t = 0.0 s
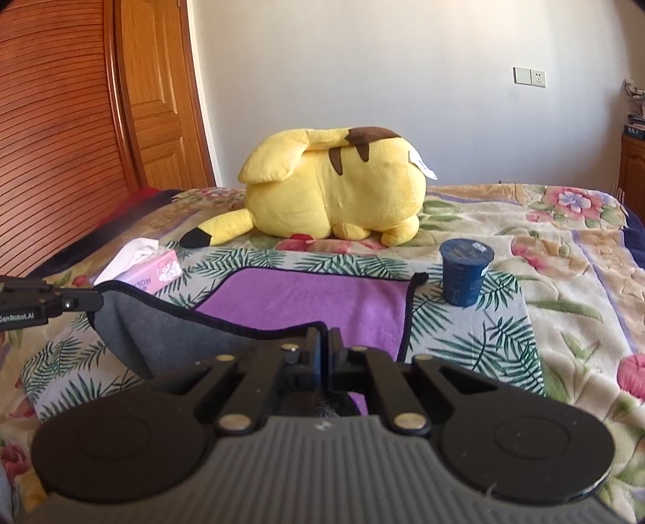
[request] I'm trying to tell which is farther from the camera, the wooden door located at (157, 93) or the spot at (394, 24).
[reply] The wooden door located at (157, 93)
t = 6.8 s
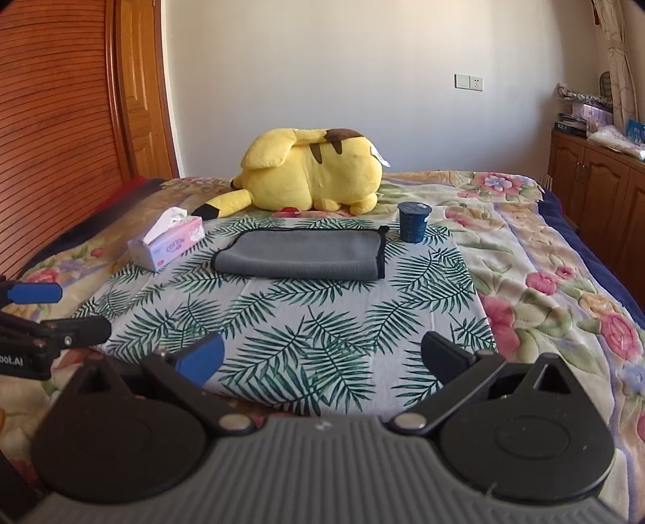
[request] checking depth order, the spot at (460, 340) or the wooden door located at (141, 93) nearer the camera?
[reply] The spot at (460, 340)
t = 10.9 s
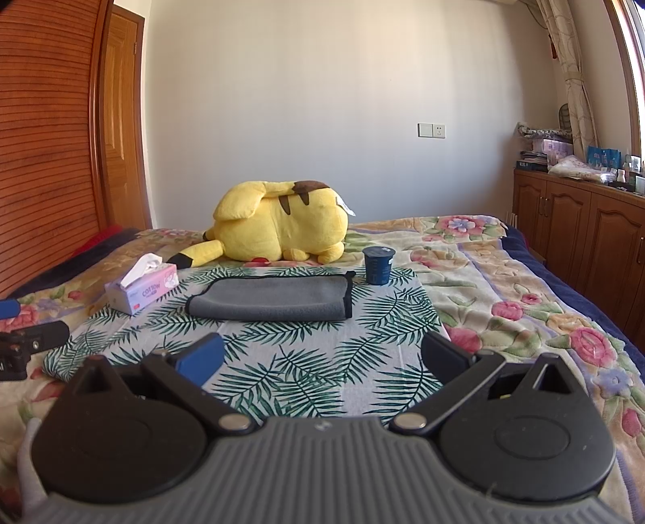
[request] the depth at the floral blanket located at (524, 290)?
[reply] About 0.567 metres
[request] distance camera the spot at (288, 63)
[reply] About 1.497 metres
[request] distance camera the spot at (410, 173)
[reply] About 1.682 metres
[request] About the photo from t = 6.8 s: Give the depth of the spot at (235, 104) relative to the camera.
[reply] About 1.630 metres
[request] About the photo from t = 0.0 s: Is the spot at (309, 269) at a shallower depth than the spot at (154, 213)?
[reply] Yep
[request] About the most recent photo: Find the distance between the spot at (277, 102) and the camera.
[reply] About 1.597 metres
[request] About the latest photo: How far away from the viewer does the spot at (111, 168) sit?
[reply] About 1.423 metres
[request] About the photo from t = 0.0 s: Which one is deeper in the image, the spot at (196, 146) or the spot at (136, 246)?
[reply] The spot at (196, 146)
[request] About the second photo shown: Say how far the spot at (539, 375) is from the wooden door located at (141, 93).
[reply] About 2.083 metres
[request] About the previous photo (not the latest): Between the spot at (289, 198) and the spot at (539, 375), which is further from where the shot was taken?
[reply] The spot at (289, 198)
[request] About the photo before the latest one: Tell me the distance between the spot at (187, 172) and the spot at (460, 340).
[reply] About 2.118 metres
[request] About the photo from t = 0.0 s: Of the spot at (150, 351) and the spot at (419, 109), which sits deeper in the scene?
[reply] The spot at (419, 109)
